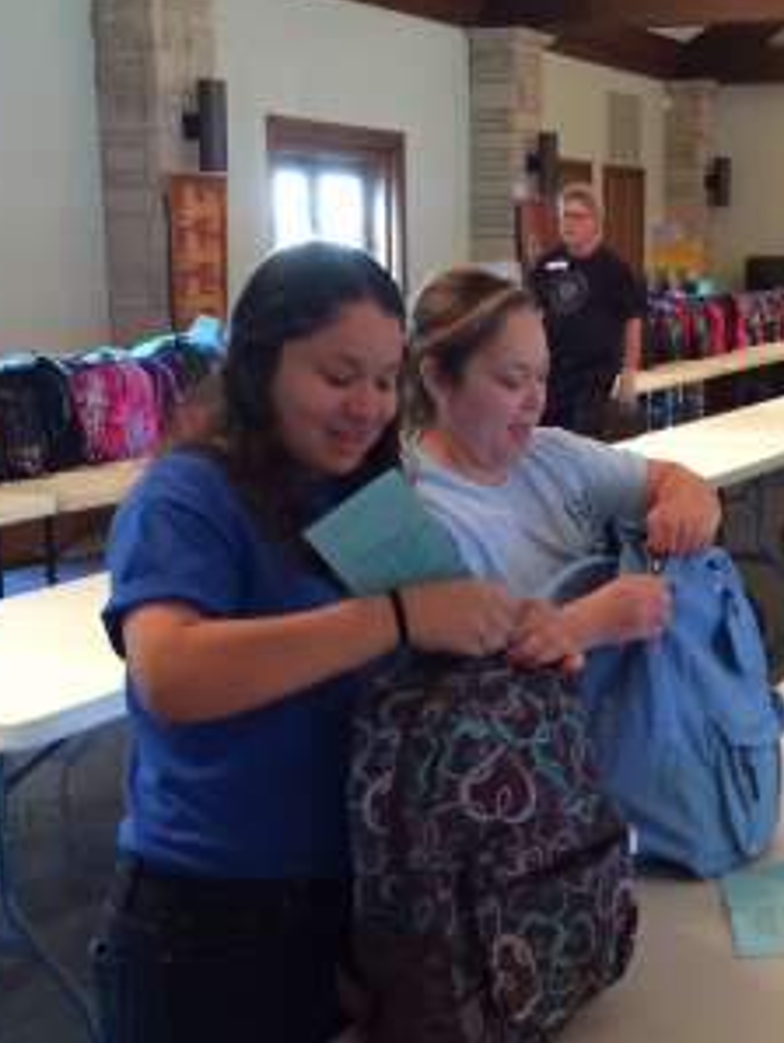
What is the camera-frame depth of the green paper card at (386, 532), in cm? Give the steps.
Opposite edges: (385, 470), (465, 576)
Physical size parallel to the image plane ~ 9.4 cm
Size in the image = sqrt((465 - 385)**2 + (576 - 470)**2) = 133 px
Focal length ~ 1690 px
Depth = focal length * physical size / size in the image = 1690 * 9.4 / 133 = 119.4 cm
